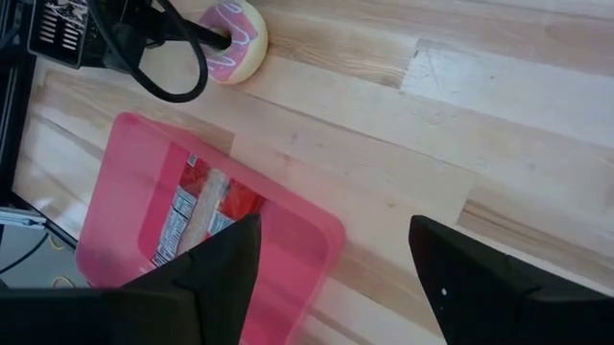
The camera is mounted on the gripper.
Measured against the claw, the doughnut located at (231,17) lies left.
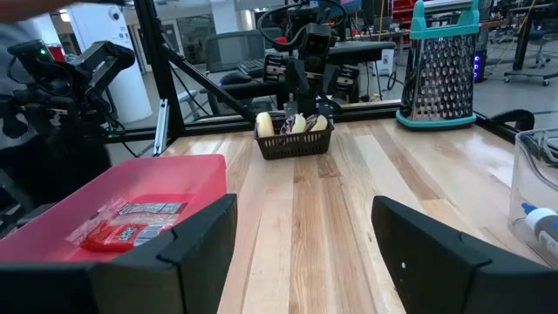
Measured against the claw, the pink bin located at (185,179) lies left.
